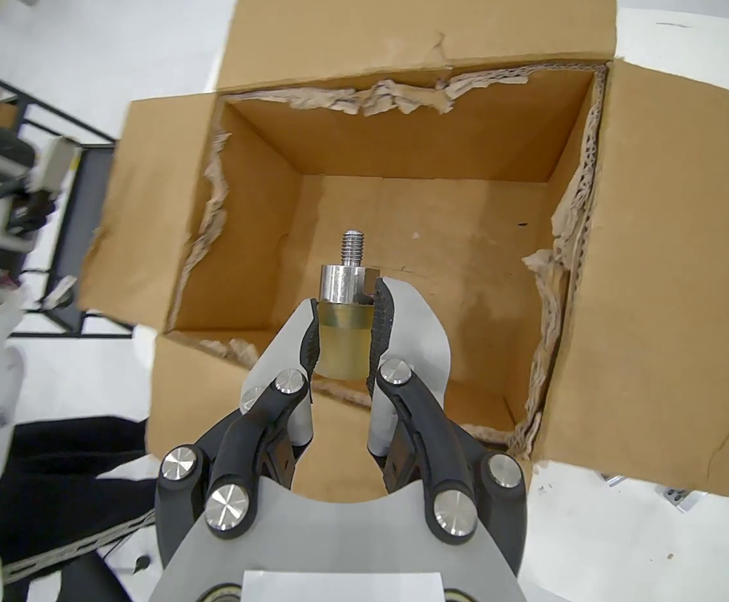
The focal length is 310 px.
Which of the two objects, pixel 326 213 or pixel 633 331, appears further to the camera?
pixel 326 213

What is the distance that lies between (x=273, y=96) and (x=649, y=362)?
33.1cm

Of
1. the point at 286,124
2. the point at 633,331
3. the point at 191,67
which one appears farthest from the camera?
the point at 191,67

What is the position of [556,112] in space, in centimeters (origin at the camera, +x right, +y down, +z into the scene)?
(13.5, -13.3, 21.1)

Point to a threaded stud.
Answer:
[341,283]

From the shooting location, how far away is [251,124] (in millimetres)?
304

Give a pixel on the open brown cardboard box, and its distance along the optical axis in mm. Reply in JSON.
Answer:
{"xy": [424, 139], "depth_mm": 277}

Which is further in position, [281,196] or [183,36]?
[183,36]

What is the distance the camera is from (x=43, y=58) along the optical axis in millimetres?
2186

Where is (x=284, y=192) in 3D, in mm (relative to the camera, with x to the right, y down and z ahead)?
(-103, -133, 379)

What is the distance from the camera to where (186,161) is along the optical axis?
0.275 m

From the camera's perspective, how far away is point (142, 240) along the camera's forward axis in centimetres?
28.3

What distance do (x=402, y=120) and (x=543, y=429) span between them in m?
0.249

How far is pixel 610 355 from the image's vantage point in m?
0.166

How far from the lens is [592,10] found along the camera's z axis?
16.7 cm

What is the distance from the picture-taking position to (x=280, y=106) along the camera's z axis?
10.49 inches

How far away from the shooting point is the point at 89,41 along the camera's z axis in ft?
6.362

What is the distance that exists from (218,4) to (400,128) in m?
2.009

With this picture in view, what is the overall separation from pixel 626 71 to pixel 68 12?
4.025 m
